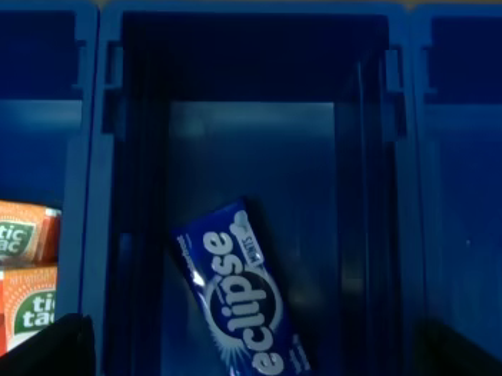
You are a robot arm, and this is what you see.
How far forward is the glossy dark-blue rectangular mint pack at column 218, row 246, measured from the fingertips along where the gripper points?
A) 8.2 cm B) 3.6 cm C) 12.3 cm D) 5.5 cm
A) 8.2 cm
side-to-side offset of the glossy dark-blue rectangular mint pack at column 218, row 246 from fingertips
left by 1.8 cm
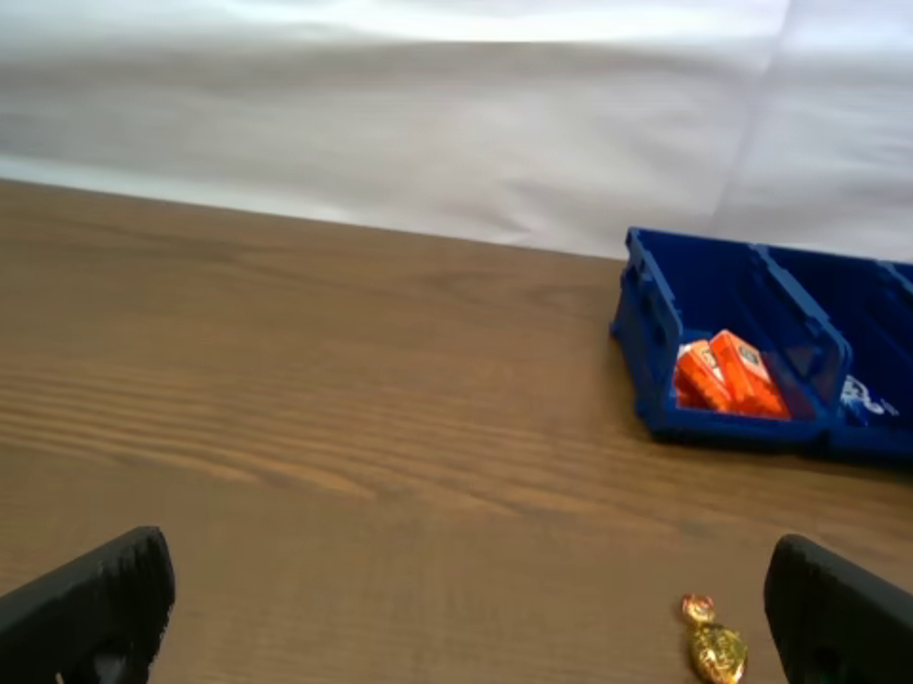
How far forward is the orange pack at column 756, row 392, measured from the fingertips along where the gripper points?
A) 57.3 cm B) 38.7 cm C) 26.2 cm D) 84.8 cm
C) 26.2 cm
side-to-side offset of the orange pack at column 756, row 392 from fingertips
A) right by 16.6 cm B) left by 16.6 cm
A) right by 16.6 cm
